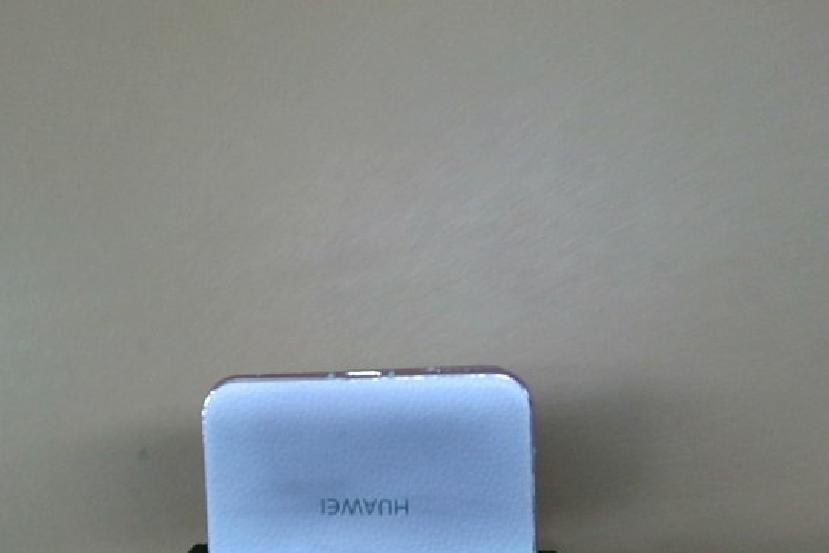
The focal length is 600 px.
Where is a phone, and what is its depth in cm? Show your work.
Pixel: (373, 490)
Opposite edges: (209, 543), (533, 535)
Span in pixels = √((533 - 209)² + (543 - 535)²) = 324 px
True span ≈ 6.9 cm
Depth = focal length · true span / span in pixels = 600 · 6.9 / 324 = 12.8 cm
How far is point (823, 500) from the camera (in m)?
0.159
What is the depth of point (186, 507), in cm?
16.8
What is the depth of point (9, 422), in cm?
17.1
